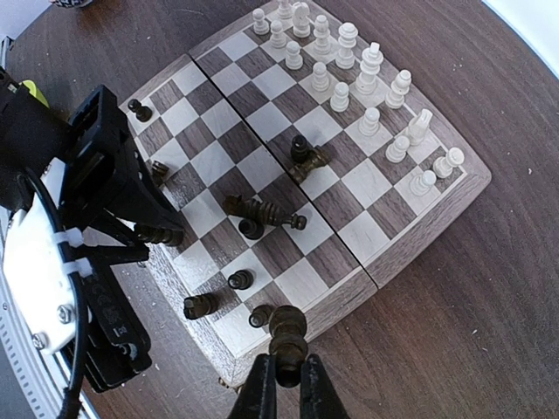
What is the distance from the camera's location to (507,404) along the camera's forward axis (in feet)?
0.632

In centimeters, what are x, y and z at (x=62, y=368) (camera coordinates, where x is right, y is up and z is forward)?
(-26.0, -19.0, 24.6)

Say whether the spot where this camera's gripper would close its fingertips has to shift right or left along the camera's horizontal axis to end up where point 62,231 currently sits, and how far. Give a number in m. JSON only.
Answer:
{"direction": "left", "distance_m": 0.083}

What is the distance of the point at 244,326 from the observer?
215 millimetres

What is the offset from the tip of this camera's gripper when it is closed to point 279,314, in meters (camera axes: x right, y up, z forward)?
(-0.003, 0.009, 0.029)

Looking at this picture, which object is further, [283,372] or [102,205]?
[102,205]

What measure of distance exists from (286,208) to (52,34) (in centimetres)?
54.2

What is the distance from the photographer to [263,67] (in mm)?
256

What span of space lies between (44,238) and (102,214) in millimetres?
97

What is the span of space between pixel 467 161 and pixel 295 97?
160mm

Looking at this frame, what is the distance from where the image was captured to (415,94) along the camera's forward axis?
0.237 metres

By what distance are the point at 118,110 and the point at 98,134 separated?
0.038 meters

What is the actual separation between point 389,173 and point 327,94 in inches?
3.41

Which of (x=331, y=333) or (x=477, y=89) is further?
(x=477, y=89)

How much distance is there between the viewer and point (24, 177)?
9.3 cm

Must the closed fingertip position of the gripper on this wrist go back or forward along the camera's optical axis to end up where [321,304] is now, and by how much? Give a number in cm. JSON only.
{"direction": "forward", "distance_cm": 12.0}

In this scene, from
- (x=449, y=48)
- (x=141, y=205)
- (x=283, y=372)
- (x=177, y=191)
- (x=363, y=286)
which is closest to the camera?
(x=283, y=372)

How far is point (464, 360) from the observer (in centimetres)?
21.0

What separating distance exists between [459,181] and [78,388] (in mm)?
277

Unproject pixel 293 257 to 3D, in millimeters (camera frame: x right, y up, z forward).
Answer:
(7, -38, 221)

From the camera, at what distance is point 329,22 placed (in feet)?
0.857

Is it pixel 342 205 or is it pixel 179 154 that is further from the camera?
pixel 179 154

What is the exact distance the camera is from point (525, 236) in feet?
0.734

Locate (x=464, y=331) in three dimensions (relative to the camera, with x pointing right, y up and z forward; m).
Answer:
(0.161, -0.111, 0.216)

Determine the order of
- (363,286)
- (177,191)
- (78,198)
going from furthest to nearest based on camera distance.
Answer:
(177,191) > (363,286) > (78,198)

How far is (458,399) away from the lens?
20.3 cm

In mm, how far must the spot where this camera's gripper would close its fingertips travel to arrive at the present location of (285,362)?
4
